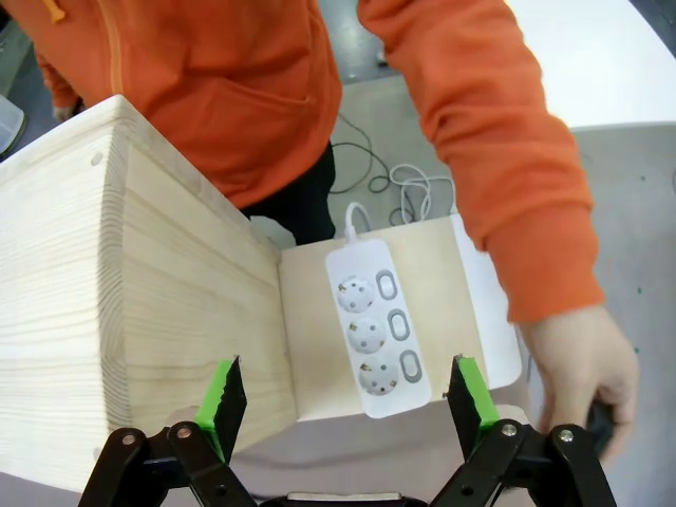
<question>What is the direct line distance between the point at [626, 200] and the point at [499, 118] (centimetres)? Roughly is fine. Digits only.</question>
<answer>157</answer>
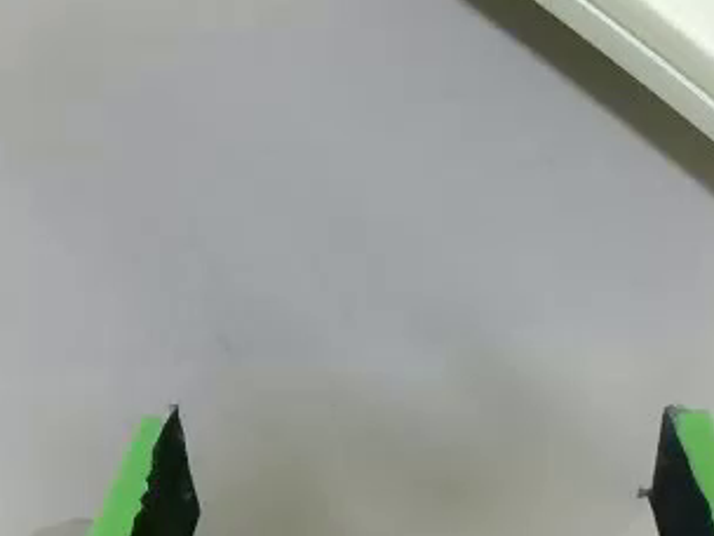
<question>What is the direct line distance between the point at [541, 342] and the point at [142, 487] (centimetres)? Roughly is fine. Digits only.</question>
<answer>17</answer>
